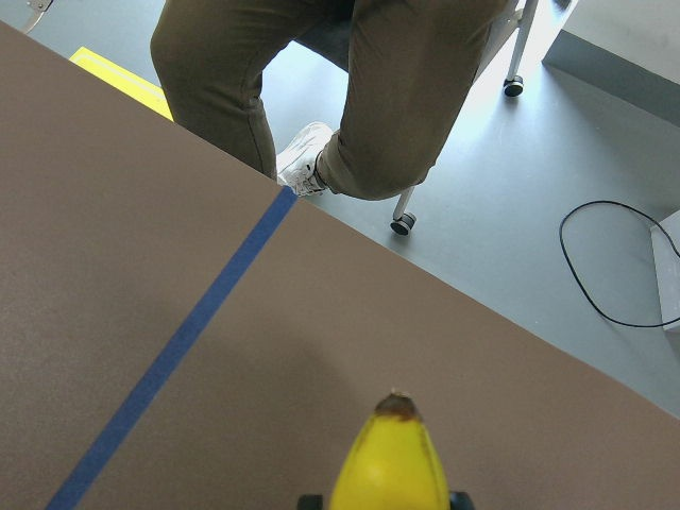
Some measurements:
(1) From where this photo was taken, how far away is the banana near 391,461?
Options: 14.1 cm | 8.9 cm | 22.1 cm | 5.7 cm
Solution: 14.1 cm
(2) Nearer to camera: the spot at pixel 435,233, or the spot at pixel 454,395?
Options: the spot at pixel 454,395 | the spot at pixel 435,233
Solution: the spot at pixel 454,395
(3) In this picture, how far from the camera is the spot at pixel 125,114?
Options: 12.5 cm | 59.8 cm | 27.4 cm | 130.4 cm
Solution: 27.4 cm
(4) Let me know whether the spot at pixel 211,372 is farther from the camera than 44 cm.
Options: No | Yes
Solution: No
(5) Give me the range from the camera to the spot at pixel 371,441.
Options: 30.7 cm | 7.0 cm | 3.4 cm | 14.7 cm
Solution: 14.7 cm
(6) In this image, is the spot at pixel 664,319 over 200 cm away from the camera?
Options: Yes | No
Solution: No
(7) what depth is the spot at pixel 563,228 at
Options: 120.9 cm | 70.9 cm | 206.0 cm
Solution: 120.9 cm
